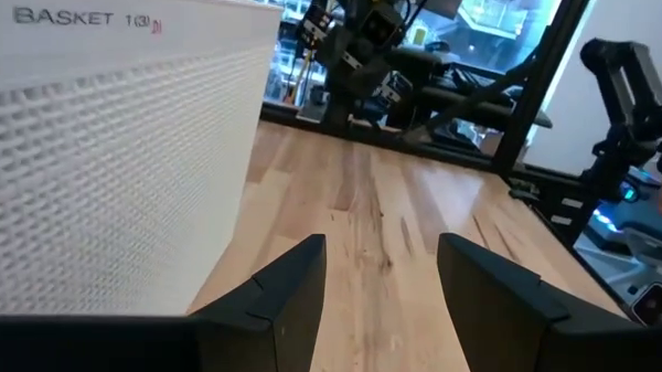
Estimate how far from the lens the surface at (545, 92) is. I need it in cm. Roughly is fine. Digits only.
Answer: 68
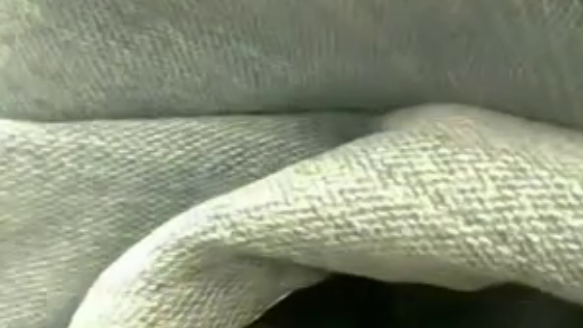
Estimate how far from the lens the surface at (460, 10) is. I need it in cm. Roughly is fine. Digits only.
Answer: 6
